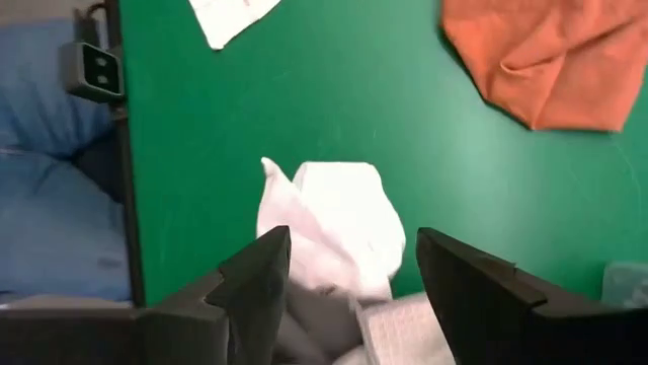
<question>To get my fingers lined up with the white towel @ (x=334, y=228), which way and how far do I move sideways?</question>
<answer>I'd say 5 millimetres left.</answer>
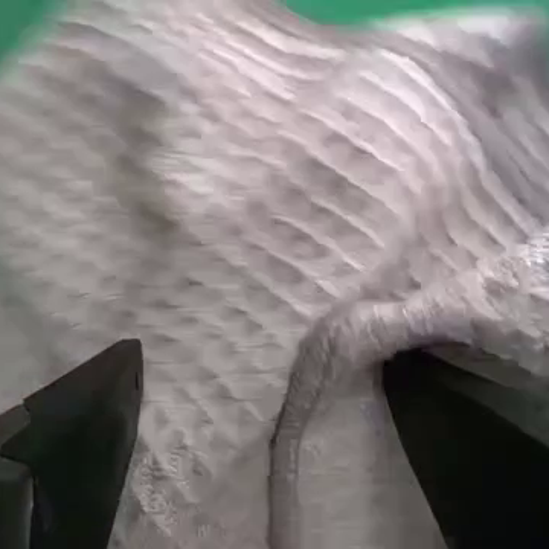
<question>To get my fingers lined up with the cloth @ (x=214, y=199), which way and how far do I move sideways?</question>
<answer>I'd say 12 millimetres left.</answer>
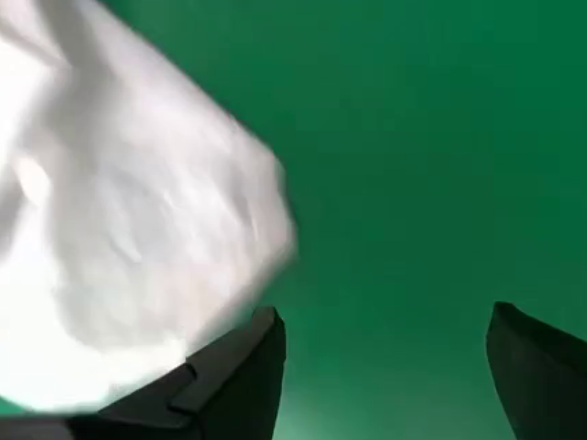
<question>To get my fingers lined up with the white towel @ (x=79, y=234), which way and how far do I move sideways?</question>
<answer>I'd say 111 millimetres left.</answer>
